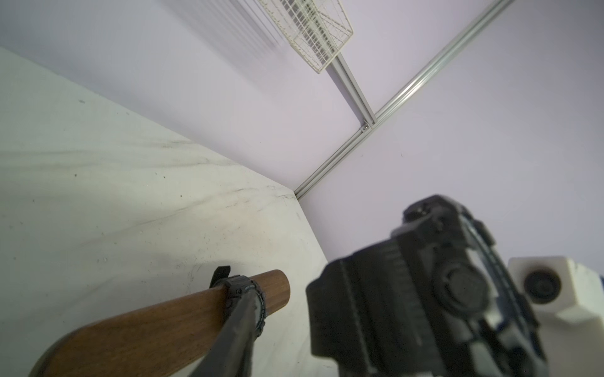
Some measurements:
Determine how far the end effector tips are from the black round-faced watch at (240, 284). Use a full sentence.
The straight-line distance between the gripper tips and the black round-faced watch at (240, 284) is 159 millimeters.

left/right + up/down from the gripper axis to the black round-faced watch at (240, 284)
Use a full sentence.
To line the gripper up with the black round-faced watch at (240, 284) in its own frame, it should move 62 millimeters left and 107 millimeters down.

